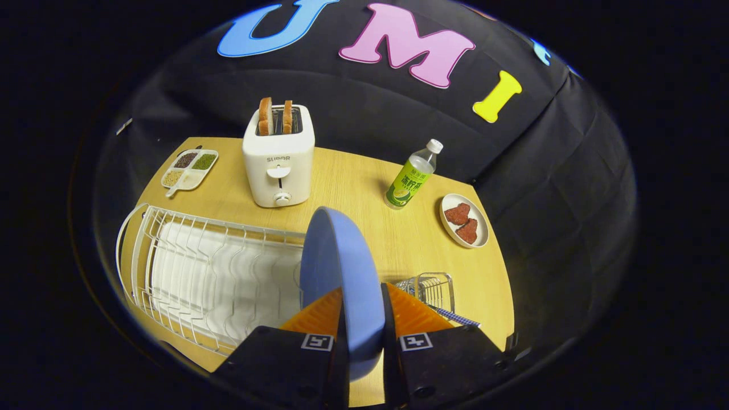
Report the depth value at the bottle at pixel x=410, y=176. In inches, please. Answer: 14.5
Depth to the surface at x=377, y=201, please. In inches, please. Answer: 17.3
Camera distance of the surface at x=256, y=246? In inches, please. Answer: 10.7
